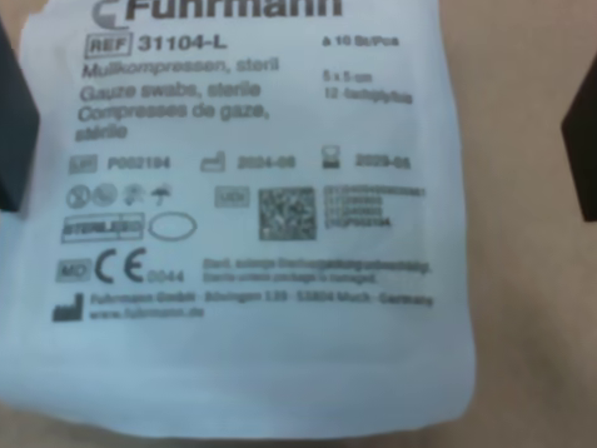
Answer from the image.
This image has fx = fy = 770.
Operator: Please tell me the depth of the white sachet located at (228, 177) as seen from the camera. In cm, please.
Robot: approximately 11.7 centimetres
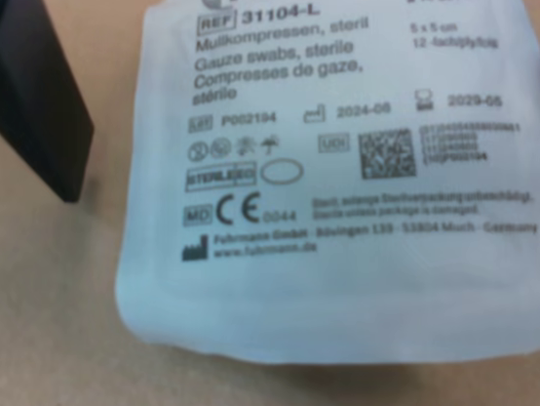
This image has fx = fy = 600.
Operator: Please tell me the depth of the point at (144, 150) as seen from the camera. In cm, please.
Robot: approximately 10.1 centimetres
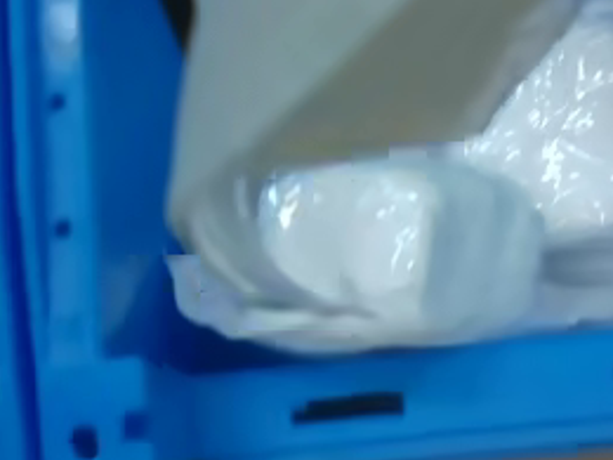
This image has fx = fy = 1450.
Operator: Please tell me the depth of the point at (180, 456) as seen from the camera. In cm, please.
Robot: approximately 25.1 centimetres
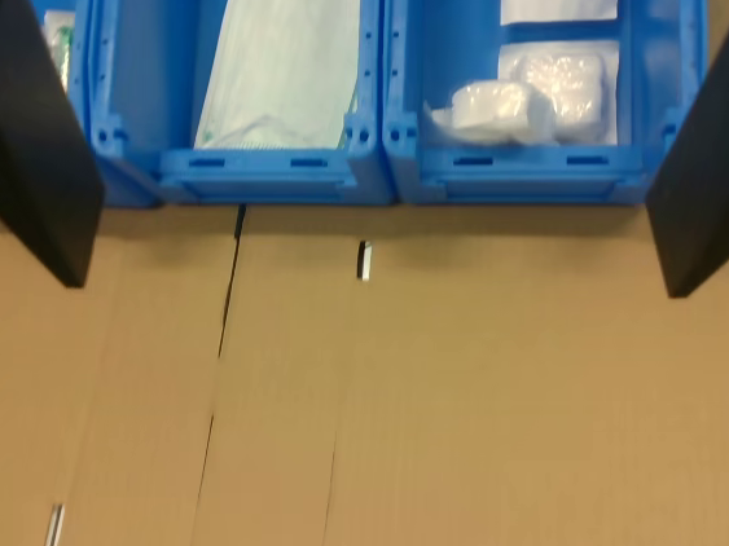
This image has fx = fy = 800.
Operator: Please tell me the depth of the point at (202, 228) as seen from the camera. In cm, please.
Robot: approximately 51.6 centimetres
